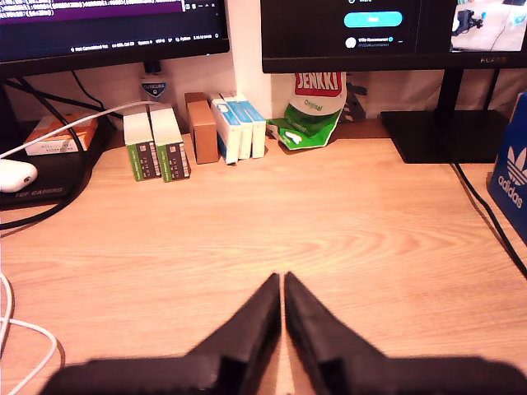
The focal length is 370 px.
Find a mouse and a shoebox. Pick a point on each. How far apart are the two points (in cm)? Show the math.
Mouse: at (13, 174), depth ~ 41.6 cm
Shoebox: at (511, 177), depth ~ 36.9 cm
Offset across the image ~ 52.3 cm
Depth offset = 41.6 - 36.9 = 4.7 cm
Total distance = sqrt(offset across the image**2 + depth offset**2) = sqrt(52.3**2 + 4.7**2) = 52.5 cm
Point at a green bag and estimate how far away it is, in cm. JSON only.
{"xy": [310, 114], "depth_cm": 57.2}
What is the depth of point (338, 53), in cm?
45.4
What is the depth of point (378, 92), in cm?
61.6
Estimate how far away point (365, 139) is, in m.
0.553
